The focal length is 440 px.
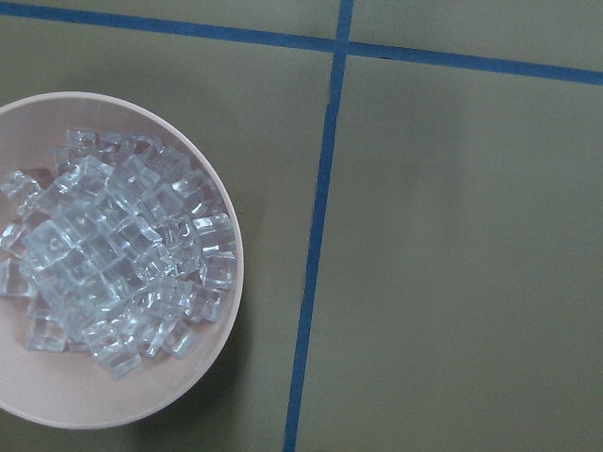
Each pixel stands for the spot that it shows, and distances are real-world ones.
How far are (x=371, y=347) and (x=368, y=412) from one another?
0.055m

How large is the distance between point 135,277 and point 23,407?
0.335ft

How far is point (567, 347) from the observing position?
35.4 cm

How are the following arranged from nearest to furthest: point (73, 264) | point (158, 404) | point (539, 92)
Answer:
point (158, 404) → point (73, 264) → point (539, 92)

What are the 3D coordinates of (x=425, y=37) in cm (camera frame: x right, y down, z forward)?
(9.6, -14.7, 34.1)

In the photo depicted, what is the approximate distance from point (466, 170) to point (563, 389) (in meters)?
0.197

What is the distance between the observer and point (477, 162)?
0.346m

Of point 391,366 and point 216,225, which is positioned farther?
point 391,366

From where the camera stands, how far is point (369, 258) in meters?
0.352

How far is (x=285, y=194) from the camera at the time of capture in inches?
13.78

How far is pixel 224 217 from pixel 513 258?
0.757 feet

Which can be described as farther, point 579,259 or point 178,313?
point 579,259

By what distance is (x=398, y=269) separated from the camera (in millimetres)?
352

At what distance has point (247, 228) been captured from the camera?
352 mm

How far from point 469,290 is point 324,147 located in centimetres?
16.5

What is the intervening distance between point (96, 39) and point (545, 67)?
1.166ft

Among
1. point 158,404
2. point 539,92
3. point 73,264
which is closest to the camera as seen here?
point 158,404

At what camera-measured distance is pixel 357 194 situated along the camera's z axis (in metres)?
0.349

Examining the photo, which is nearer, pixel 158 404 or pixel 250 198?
pixel 158 404

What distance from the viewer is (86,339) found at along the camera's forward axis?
0.999 feet

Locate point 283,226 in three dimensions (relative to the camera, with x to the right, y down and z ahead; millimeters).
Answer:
(-16, 2, 352)

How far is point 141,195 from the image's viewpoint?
293 millimetres

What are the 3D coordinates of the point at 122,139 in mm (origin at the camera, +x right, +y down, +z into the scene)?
(-124, -58, 300)
